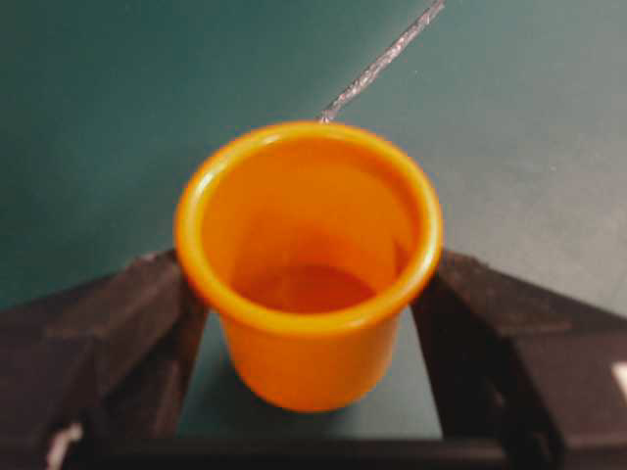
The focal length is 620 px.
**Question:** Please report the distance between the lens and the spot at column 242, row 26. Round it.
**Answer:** Depth: 26 centimetres.

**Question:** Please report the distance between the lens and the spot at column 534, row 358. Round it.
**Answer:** Depth: 8 centimetres.

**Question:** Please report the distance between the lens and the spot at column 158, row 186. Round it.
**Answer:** Depth: 22 centimetres.

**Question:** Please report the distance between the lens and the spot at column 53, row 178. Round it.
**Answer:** Depth: 21 centimetres.

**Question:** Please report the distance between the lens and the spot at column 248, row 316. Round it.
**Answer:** Depth: 12 centimetres.

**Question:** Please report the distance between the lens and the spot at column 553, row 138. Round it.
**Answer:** Depth: 25 centimetres.

